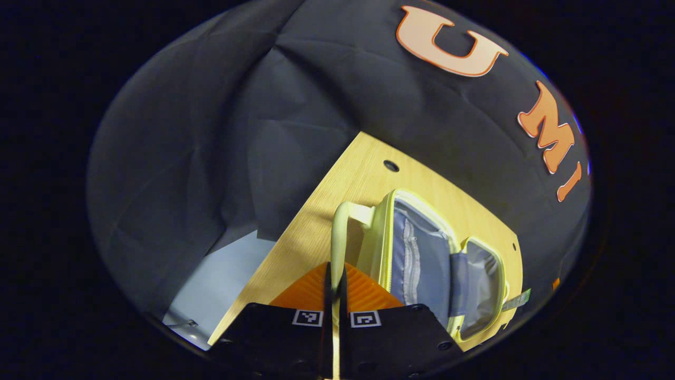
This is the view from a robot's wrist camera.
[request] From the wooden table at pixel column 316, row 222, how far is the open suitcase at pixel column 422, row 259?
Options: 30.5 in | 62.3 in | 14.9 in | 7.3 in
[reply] 7.3 in
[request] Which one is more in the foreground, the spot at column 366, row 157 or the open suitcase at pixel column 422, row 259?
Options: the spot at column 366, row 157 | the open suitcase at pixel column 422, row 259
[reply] the open suitcase at pixel column 422, row 259
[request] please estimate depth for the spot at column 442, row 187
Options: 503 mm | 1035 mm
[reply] 503 mm
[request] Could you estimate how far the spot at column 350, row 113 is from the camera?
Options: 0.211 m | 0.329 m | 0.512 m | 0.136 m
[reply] 0.512 m
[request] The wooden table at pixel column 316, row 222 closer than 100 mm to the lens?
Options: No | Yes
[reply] No
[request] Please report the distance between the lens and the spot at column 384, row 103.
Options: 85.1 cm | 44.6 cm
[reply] 44.6 cm
